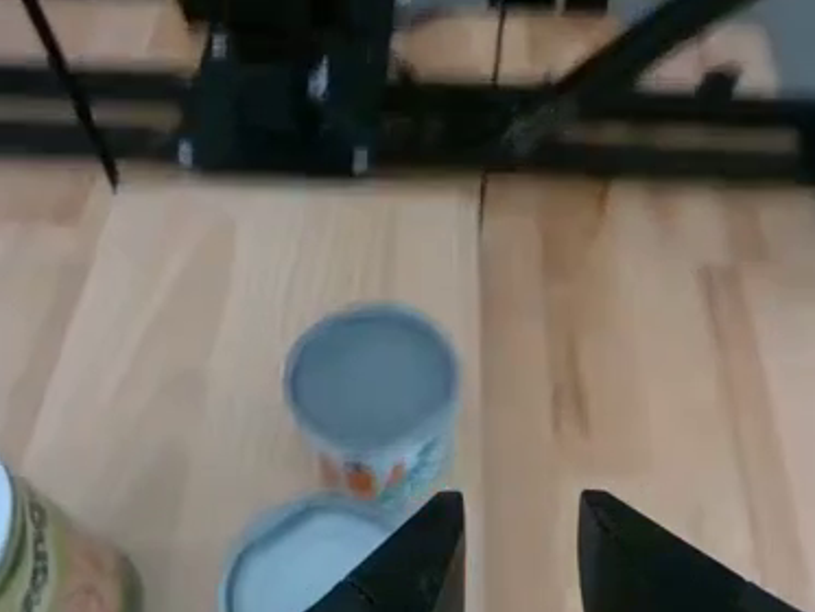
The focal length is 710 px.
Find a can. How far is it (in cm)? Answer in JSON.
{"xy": [370, 363], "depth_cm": 27.2}
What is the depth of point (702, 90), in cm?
48.5
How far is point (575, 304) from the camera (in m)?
0.411
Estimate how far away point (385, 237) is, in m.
0.371
